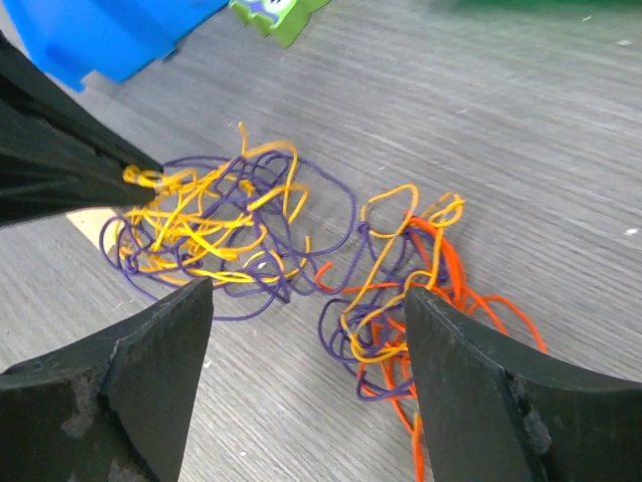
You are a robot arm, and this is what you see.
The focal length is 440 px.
what is distance of the surface at (574, 158) to the camera
~19.7 cm
Which of these is closer to the viewer: the surface at (439, 439) or the surface at (451, 295)?
the surface at (439, 439)
Need depth of the surface at (532, 216) from the camera.
~19.7 cm
Need depth of the surface at (74, 75) from the camera.
~29.5 cm
Give the 3D distance separating the surface at (117, 278) and the surface at (532, 216).
~24.2 cm
The surface at (348, 109) is less than 20 cm from camera, true?
no
Measure how far the surface at (348, 109) and the surface at (574, 158) are from each other.
~11.7 cm
